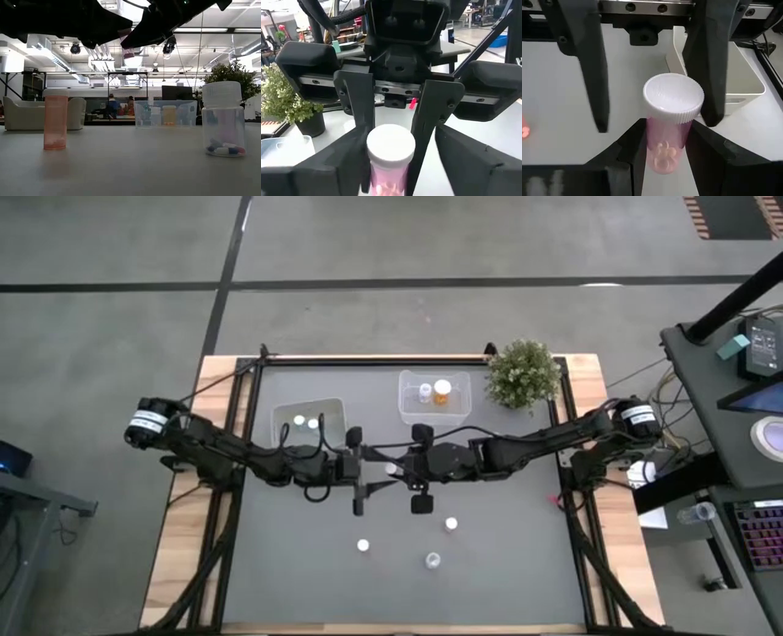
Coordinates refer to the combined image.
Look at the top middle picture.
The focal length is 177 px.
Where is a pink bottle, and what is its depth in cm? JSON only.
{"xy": [389, 159], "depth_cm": 8.4}
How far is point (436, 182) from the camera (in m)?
0.30
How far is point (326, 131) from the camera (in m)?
0.51
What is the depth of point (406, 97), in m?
0.16
